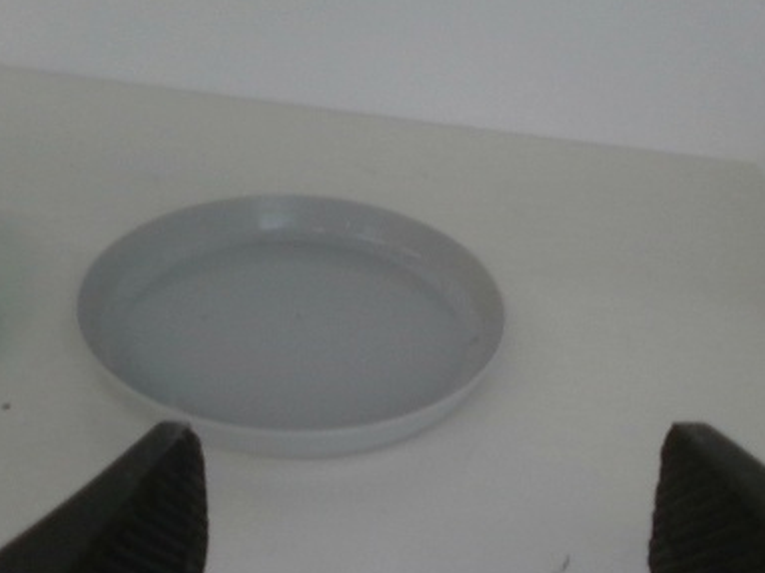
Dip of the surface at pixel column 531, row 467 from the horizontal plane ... 0°
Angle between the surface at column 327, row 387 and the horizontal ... 0°
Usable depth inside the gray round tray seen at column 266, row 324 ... 0.015 m
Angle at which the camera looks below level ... 33°
